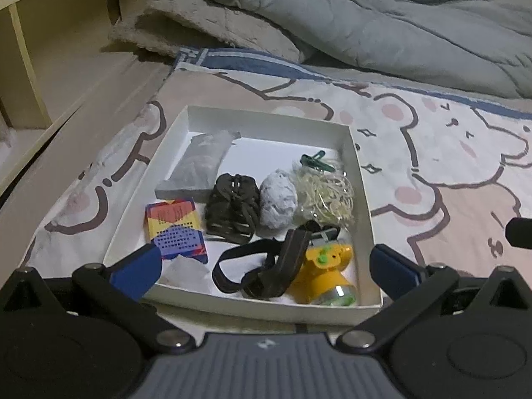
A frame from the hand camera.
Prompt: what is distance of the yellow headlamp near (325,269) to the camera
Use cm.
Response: Approx. 28.9 centimetres.

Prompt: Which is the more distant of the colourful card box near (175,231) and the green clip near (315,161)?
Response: The green clip.

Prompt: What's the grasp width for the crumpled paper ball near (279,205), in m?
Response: Approx. 0.043 metres.

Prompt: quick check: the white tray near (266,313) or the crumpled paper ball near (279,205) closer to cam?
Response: The white tray.

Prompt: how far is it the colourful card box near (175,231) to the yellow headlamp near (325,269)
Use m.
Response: Approx. 0.170 metres.

